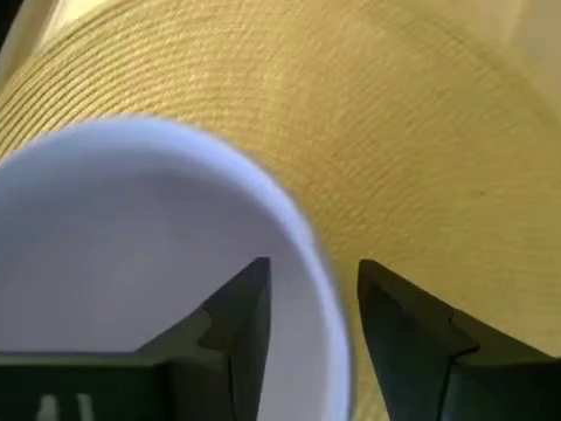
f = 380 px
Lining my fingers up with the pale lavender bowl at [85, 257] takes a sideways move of 98 mm left.
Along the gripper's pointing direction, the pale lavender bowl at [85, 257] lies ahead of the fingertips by 51 mm.
